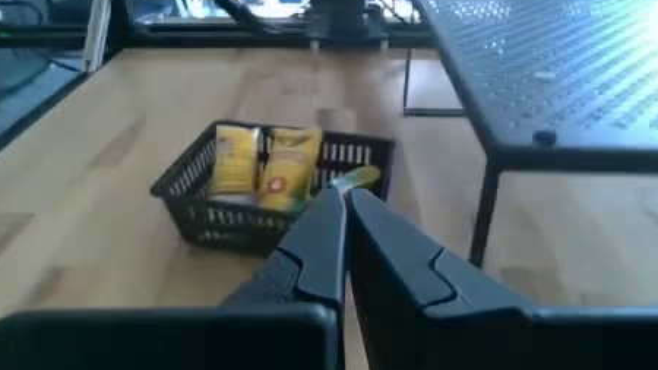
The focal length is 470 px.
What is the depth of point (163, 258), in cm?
33.6
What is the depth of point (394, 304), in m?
0.07
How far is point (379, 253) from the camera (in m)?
0.07
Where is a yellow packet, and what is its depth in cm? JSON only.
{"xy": [296, 144], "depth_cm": 36.0}
